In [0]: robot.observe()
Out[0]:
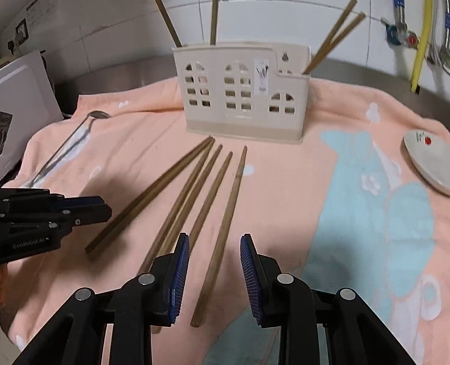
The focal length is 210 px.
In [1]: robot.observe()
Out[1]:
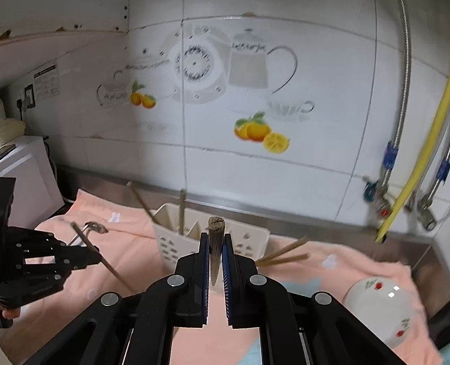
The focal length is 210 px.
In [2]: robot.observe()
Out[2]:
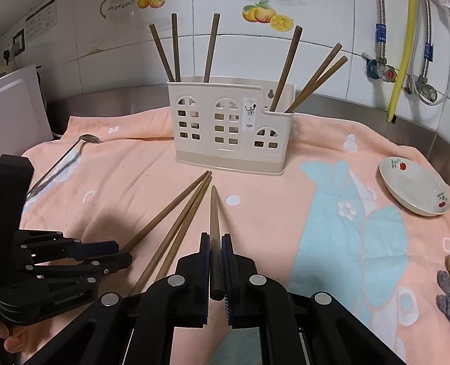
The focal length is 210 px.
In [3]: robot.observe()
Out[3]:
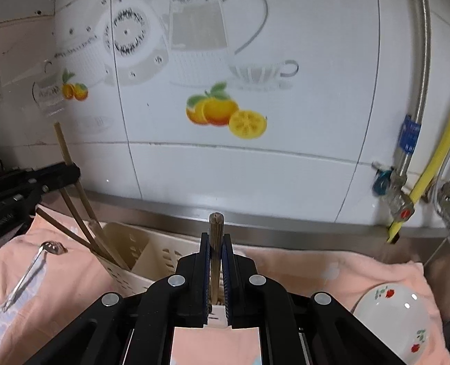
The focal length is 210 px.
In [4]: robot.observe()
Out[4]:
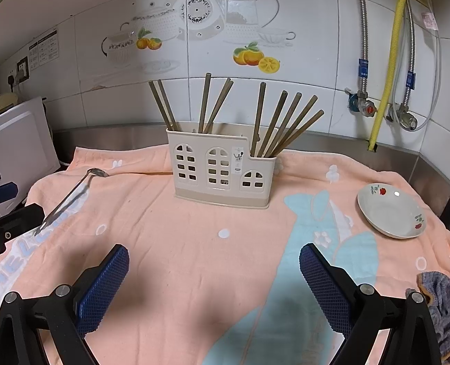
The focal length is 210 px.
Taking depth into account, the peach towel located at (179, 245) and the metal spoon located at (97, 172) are 12 inches apart.
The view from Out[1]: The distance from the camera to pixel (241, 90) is 13 inches.
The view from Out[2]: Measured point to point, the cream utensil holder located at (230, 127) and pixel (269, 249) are 7 inches apart.
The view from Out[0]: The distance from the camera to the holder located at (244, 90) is 11 inches.
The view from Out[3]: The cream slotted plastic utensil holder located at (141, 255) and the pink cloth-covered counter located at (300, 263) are 10 inches apart.
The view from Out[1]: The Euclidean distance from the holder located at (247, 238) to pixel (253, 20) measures 14 inches.
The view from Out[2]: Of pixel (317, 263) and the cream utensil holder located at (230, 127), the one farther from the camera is the cream utensil holder located at (230, 127).
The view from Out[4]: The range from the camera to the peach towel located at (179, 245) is 13 inches.
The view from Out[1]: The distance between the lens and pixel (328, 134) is 13 inches.
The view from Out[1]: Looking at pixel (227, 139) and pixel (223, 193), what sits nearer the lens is pixel (227, 139).
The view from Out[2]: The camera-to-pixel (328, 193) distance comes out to 12 inches.
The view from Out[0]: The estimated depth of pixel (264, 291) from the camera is 3 inches.
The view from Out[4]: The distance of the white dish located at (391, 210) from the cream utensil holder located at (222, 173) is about 15 inches.
